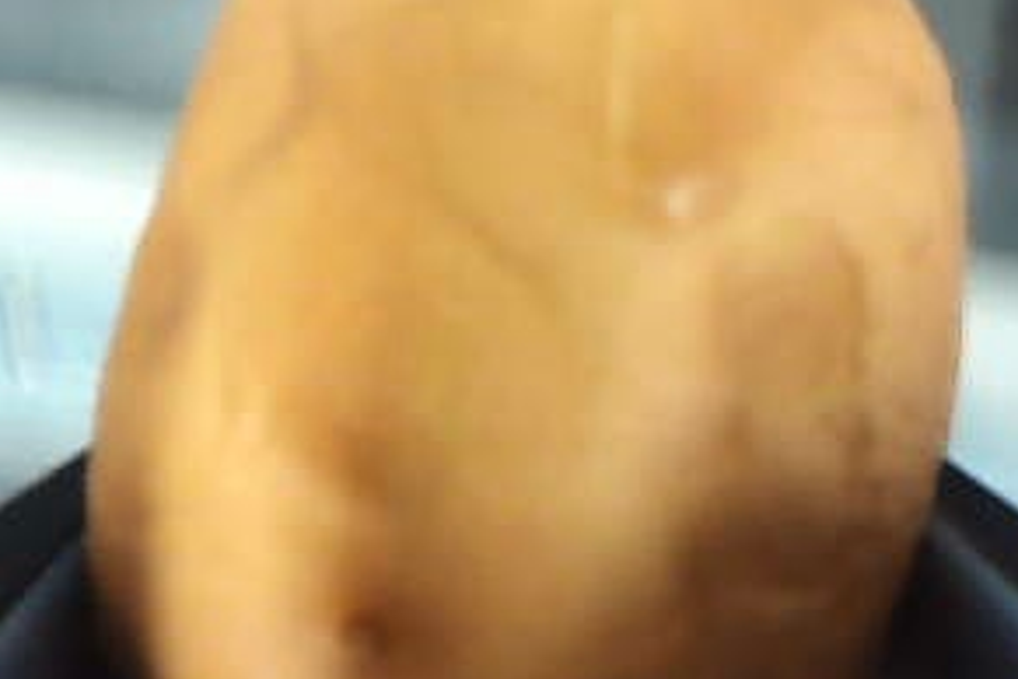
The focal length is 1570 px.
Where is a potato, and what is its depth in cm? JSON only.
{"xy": [540, 372], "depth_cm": 8.1}
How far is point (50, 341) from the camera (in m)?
0.256
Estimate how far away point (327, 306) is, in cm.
8.2
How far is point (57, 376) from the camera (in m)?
0.254
